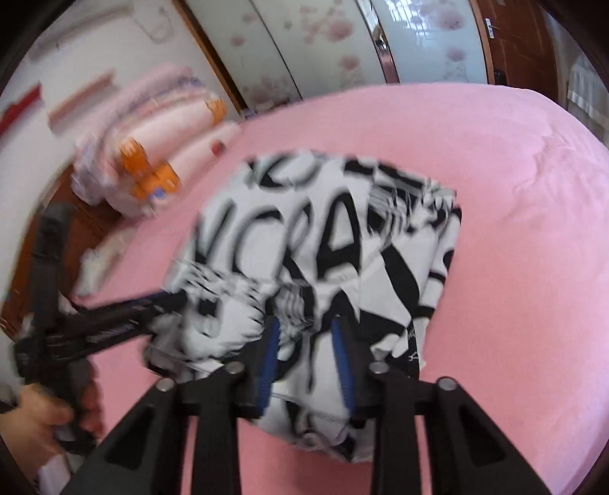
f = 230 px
**What's the z-distance of the spot at pixel (379, 138) from the camera, in mm?**
Approximately 506 mm

**camera to the spot at pixel (483, 209) distance pls
Answer in mm.**
Approximately 269 mm

**Please give distance of the spot at pixel (182, 398) from the spot at pixel (129, 174). Answer in mm.**
Approximately 881 mm

